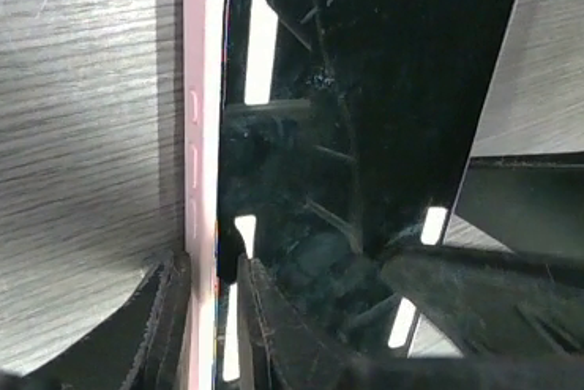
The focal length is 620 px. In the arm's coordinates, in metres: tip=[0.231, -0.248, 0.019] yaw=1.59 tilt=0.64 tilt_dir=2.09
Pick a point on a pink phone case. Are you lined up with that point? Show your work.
Pink phone case: at (202, 30)
Going straight down, the gripper lands at: (211, 267)
Gap right in the image ≈ -0.003 m
Gap up in the image ≈ 0.059 m
Image right, in the arm's axes = (cos(yaw), sin(yaw)) = (cos(1.59), sin(1.59)) = (-0.019, 1.000)
Image up, in the arm's axes = (-sin(yaw), cos(yaw)) = (-1.000, -0.019)
Move = gap right × image right + gap up × image up = -0.003 × (-0.019, 1.000) + 0.059 × (-1.000, -0.019) = (-0.059, -0.004) m
New position = tip + move = (0.231, -0.248) + (-0.059, -0.004) = (0.172, -0.252) m
Length of the move = √((-0.059)² + (-0.004)²) = 0.059 m
Lined up (within 0.02 m)? 0.059 ≥ 0.02, so no
